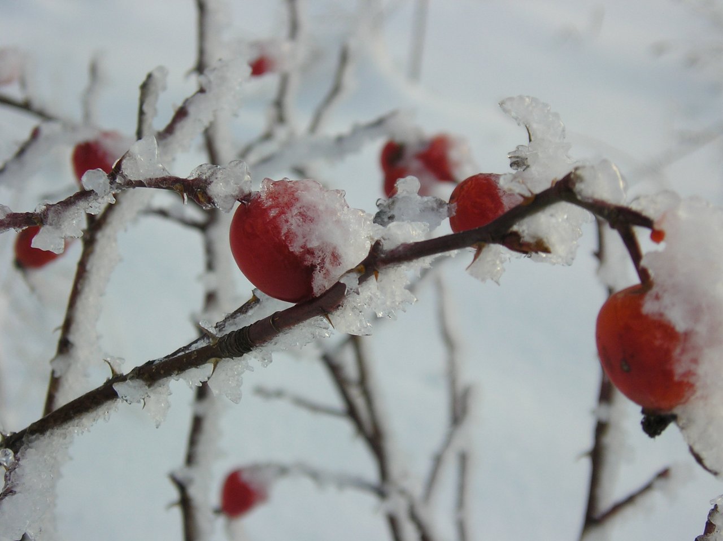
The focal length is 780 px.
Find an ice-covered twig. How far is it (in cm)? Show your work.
Position in the image: (327, 144)
Endpoints: (253, 169), (403, 119)
Apparent size = √((403 - 253)² + (169 - 119)²) = 158 px
Physical size ≈ 2.2 cm
Depth = focal length · physical size / apparent size = 780 · 2.2 / 158 = 10.9 cm
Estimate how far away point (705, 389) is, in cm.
4.2
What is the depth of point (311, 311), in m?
0.044
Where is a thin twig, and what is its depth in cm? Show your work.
Position in the image: (299, 401)
Endpoints: (253, 388), (345, 415)
Apparent size = √((345 - 253)² + (415 - 388)²) = 96 px
Physical size ≈ 1.7 cm
Depth = focal length · physical size / apparent size = 780 · 1.7 / 96 = 13.8 cm
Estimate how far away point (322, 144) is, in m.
0.106
